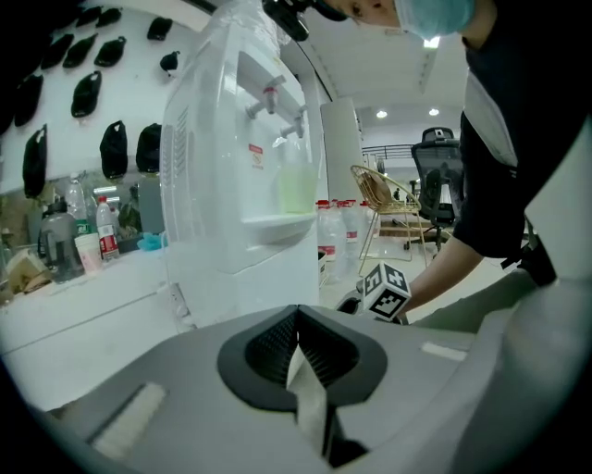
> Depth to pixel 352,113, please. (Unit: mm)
1248 mm.
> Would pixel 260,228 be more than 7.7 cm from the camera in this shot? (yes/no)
Yes.
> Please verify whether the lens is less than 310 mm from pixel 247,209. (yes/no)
Yes.
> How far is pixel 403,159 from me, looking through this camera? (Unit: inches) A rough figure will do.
200 in.
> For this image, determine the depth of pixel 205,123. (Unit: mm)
125 mm.
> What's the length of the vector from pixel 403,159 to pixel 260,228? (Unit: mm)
7952 mm.
